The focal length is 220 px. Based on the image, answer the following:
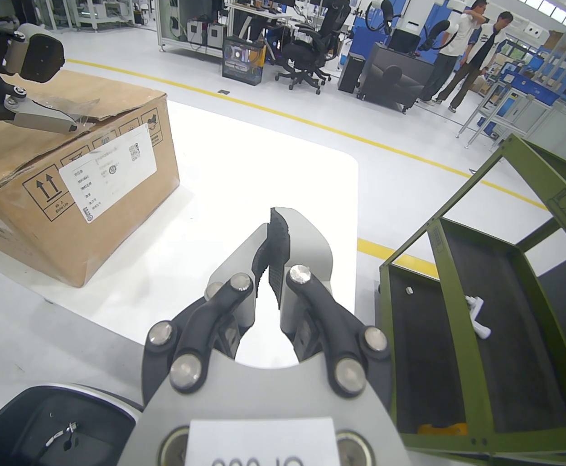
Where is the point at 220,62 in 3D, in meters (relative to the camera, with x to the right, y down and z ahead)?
(-0.956, -2.578, 3.076)

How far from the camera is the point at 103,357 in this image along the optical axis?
0.686 metres

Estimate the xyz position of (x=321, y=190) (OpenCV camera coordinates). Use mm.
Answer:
(79, -94, 492)

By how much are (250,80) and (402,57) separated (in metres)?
2.191

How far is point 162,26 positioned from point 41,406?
4.243m

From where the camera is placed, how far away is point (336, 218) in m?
0.442

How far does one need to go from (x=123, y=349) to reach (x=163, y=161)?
2.470 feet

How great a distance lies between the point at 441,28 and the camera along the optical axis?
2746 millimetres

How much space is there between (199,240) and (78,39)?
4.872 m

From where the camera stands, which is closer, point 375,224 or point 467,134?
point 375,224

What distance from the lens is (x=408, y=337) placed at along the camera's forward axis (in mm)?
843

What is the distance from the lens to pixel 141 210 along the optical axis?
31.8cm

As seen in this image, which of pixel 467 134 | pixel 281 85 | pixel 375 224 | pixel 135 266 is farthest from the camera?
pixel 467 134

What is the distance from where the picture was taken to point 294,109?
8.154ft

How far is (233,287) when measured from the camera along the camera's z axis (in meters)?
0.083

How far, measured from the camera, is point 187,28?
277.7 cm

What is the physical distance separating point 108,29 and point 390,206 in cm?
552.8

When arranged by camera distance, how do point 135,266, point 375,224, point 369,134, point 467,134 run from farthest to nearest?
point 467,134, point 369,134, point 375,224, point 135,266

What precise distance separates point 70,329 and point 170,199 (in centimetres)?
76.9

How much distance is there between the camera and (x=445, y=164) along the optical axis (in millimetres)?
2462

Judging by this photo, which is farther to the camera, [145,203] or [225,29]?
[225,29]

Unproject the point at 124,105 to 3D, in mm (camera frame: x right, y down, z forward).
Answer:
(-192, -153, 238)

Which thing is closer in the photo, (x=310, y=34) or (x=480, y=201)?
(x=480, y=201)
